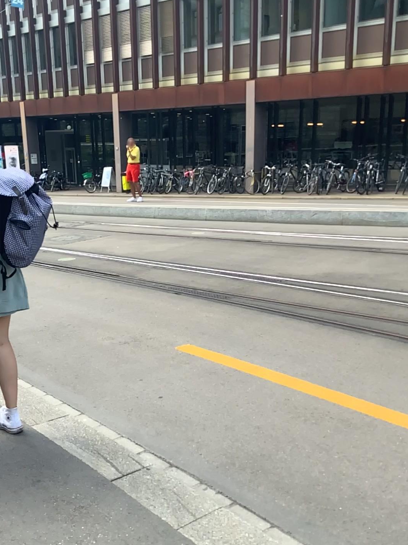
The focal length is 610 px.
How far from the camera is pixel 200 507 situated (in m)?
2.47

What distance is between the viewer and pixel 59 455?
113 inches

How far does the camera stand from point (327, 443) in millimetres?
3137

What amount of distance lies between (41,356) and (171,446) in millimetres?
1826

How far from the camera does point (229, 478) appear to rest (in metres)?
2.84

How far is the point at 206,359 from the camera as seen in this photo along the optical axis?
14.6 feet

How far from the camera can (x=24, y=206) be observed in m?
2.89

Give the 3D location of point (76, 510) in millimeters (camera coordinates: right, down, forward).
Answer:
(-513, 954, 2427)

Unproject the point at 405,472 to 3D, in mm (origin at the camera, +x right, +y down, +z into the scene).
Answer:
(934, 927, 2857)

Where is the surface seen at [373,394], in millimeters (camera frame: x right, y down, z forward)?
(1031, 741, 3749)

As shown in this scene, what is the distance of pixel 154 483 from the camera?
8.63 ft

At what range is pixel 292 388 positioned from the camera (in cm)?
385

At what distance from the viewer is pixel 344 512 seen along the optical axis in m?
2.54
